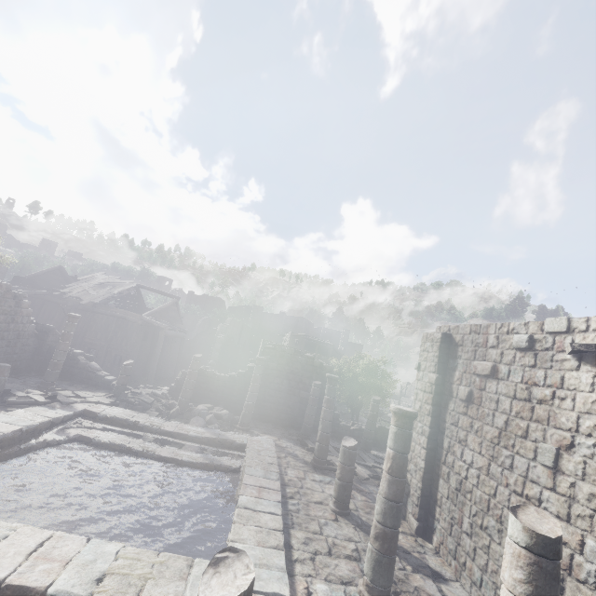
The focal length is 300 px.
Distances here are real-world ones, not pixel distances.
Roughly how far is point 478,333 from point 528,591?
706 centimetres

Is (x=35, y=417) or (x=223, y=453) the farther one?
(x=223, y=453)

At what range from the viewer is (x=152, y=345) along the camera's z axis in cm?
2803

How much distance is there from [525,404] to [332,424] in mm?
13846

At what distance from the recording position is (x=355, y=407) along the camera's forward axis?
32.4m

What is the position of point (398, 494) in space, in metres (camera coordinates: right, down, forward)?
(2.20, 4.32, 6.54)

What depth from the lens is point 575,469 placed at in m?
5.83

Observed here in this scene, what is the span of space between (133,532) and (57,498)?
2261 millimetres

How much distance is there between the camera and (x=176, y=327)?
92.6 ft

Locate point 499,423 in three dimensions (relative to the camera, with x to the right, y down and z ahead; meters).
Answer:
(5.24, 3.25, 7.74)

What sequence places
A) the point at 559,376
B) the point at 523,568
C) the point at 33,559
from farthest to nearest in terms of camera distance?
1. the point at 559,376
2. the point at 33,559
3. the point at 523,568

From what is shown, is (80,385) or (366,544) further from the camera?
(80,385)

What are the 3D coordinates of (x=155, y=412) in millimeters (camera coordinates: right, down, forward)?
(-7274, 5805, 15164)

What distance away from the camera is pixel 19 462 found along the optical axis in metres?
8.52

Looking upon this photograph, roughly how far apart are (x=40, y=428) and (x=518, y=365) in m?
14.8

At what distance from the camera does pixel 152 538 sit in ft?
22.6

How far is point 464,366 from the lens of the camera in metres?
9.54

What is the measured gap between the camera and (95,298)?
27.2 m

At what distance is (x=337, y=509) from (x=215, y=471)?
15.0 feet

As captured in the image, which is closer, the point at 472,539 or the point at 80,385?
the point at 472,539

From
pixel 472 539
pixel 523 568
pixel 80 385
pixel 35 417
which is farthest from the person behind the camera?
pixel 80 385

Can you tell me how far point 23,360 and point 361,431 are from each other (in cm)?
2048

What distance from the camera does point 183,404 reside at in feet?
51.9
